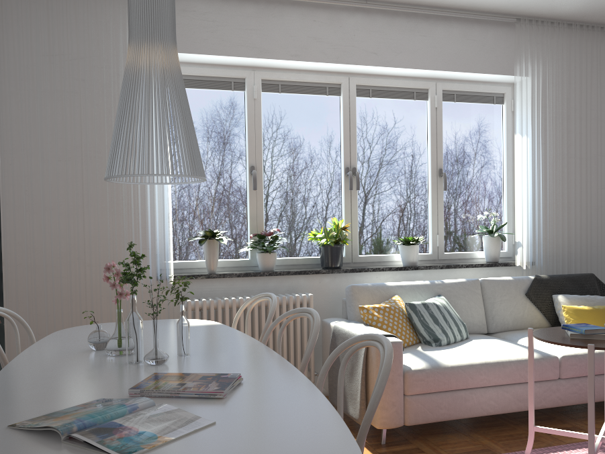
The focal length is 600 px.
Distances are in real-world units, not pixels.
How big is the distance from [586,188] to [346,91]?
217 cm

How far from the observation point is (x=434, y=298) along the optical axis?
13.5 ft

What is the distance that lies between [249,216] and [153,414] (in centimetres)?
310

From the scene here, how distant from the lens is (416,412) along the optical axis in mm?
3320

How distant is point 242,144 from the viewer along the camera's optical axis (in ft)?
14.7

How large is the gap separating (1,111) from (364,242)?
2708 mm

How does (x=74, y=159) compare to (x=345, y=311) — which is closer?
(x=74, y=159)

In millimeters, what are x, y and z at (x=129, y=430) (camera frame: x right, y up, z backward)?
(-375, -443, -1278)

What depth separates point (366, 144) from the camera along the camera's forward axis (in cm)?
477

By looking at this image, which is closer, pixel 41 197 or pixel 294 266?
pixel 41 197

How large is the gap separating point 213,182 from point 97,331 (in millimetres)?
2263

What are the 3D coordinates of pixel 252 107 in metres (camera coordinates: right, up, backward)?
(-0.37, 0.88, -4.46)

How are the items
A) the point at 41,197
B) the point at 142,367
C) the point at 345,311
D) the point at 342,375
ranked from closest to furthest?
1. the point at 342,375
2. the point at 142,367
3. the point at 41,197
4. the point at 345,311

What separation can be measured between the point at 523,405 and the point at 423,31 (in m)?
2.83

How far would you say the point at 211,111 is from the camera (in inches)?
174

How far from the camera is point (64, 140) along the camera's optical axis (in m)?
3.81

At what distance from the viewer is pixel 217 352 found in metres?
2.20

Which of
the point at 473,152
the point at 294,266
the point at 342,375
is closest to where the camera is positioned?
the point at 342,375

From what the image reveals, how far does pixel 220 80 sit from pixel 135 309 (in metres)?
2.74

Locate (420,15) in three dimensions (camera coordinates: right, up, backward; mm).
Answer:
(907, 1623, -4633)

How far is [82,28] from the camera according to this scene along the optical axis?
12.6 ft

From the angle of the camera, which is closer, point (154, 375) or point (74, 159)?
point (154, 375)

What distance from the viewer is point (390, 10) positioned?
179 inches
